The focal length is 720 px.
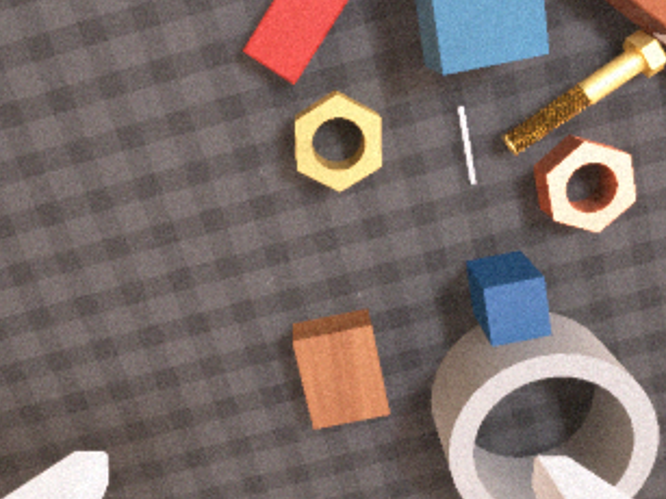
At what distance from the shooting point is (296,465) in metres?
0.401

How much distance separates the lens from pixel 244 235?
0.357 meters

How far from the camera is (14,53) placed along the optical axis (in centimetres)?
32.3

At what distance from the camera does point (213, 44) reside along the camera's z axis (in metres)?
0.326

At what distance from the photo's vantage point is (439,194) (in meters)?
0.355

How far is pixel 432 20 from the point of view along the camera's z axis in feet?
0.956

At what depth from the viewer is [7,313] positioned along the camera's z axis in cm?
36.5
